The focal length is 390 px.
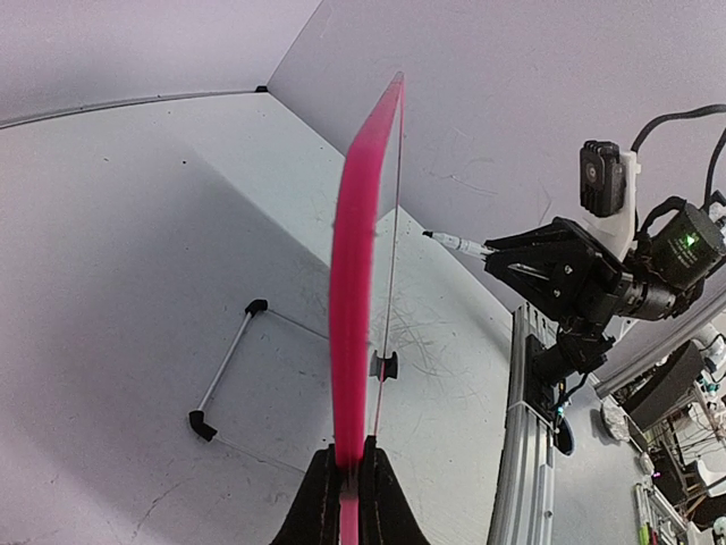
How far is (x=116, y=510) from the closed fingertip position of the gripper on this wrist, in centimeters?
21.0

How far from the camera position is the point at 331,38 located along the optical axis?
711 mm

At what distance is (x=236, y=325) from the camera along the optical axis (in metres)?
0.351

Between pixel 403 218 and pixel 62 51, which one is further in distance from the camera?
pixel 403 218

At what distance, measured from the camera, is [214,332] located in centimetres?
33.1

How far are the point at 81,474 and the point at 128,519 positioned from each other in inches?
1.70

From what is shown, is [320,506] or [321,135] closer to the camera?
[320,506]

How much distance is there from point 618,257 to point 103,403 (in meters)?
0.403

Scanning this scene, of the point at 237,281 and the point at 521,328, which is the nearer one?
the point at 237,281

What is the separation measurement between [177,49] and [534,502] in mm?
829

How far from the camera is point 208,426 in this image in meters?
0.267

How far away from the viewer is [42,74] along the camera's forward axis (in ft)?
1.069

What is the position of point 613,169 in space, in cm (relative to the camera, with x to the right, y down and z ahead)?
(18.7, -6.9, 23.0)

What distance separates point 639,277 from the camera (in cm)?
26.9

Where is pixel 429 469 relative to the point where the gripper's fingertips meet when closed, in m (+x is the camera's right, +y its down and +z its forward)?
(0.080, 0.165, 0.272)

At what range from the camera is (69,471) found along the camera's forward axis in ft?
0.591

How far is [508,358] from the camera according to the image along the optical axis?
0.633 metres

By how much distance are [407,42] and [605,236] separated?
58.1 cm

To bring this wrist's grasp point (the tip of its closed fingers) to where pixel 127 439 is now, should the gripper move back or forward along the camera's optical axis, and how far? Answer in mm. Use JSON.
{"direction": "forward", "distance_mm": 128}

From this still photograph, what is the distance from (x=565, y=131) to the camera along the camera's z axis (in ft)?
2.005

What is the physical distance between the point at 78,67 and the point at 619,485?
117.2cm

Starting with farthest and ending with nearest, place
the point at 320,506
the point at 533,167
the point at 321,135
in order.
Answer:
the point at 321,135
the point at 533,167
the point at 320,506

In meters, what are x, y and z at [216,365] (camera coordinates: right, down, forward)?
(-0.117, 0.085, 0.309)

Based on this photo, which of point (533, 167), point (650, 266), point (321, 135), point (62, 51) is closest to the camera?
point (650, 266)

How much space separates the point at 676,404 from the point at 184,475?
7.131 feet

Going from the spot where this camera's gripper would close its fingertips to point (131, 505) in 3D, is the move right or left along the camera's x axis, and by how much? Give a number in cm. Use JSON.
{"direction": "left", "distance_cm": 14.8}

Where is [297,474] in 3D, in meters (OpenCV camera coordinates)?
(-0.046, 0.172, 0.285)
